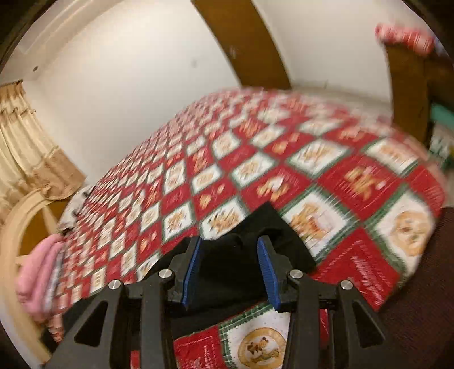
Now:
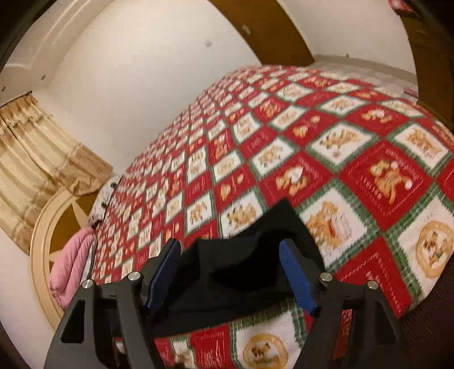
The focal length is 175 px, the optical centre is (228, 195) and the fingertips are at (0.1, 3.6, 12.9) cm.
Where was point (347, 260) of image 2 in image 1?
[332, 248]
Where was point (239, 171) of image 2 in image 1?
[219, 182]
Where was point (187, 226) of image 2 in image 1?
[165, 235]
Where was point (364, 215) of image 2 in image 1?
[342, 211]
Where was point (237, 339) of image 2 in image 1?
[229, 339]
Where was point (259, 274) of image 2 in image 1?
[249, 269]
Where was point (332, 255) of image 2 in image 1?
[318, 245]
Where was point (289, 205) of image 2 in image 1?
[272, 208]
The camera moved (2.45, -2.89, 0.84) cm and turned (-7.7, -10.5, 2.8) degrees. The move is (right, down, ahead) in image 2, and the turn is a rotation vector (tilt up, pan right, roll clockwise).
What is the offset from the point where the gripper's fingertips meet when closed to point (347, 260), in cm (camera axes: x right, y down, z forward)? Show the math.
Same point in image 1: (332, 248)
Lens distortion: too large to triangulate
Estimated depth ≈ 12.0 cm
Right of the camera ≈ 10.5 cm
Down from the camera ≈ 5.8 cm
From the fingertips = (right, down, depth) - fingertips = (10.5, 5.8, 12.0) - (0.1, 3.6, 12.9) = (10.4, 2.2, -0.9) cm
Would the fingertips close on that exact spot? no
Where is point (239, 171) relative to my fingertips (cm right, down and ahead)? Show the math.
Same point in image 1: (219, 182)
Lens distortion: too large to triangulate
Estimated depth ≈ 37.0 cm
Right of the camera = (x - centre x) × depth / focal length = (239 - 228) × 37.0 / 175 = 2.3 cm
Down from the camera = (y - centre y) × depth / focal length = (171 - 195) × 37.0 / 175 = -5.1 cm
From the fingertips = (right, down, depth) - fingertips = (2.3, -5.1, 37.0) - (0.1, 3.6, 12.9) = (2.2, -8.7, 24.1) cm
Would the fingertips close on that exact spot? no
